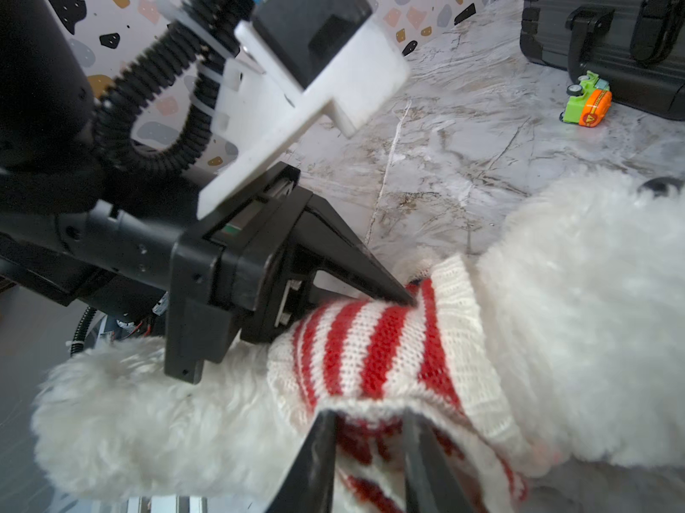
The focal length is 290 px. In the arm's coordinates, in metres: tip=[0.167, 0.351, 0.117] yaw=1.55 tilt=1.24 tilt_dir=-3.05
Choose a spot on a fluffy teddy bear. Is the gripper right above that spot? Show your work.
Fluffy teddy bear: pixel (599, 344)
Where the gripper would land: (365, 418)
Gap right in the picture ≈ 0.080 m
Gap up in the picture ≈ 0.017 m
Picture right, in the arm's axes = (cos(yaw), sin(yaw)) = (cos(1.55), sin(1.55)) = (0.021, 1.000)
Picture up, in the arm's axes = (-sin(yaw), cos(yaw)) = (-1.000, 0.021)
Move = gap right × picture right + gap up × picture up = 0.080 × (0.021, 1.000) + 0.017 × (-1.000, 0.021) = (-0.015, 0.080) m
Target = tip + move = (0.167, 0.351) + (-0.015, 0.080) = (0.152, 0.431) m
Length of the move = √((-0.015)² + 0.080²) = 0.081 m
Lined up (within 0.02 m)? 0.081 ≥ 0.02, so no
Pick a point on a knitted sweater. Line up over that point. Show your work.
Knitted sweater: pixel (368, 360)
Where the gripper would land: (365, 418)
Gap right in the picture ≈ 0.003 m
Gap up in the picture ≈ 0.016 m
Picture right, in the arm's axes = (cos(yaw), sin(yaw)) = (cos(1.55), sin(1.55)) = (0.021, 1.000)
Picture up, in the arm's axes = (-sin(yaw), cos(yaw)) = (-1.000, 0.021)
Move = gap right × picture right + gap up × picture up = 0.003 × (0.021, 1.000) + 0.016 × (-1.000, 0.021) = (-0.016, 0.003) m
Target = tip + move = (0.167, 0.351) + (-0.016, 0.003) = (0.151, 0.354) m
Length of the move = √((-0.016)² + 0.003²) = 0.016 m
Lined up already (within 0.02 m)? 0.016 < 0.02, so yes
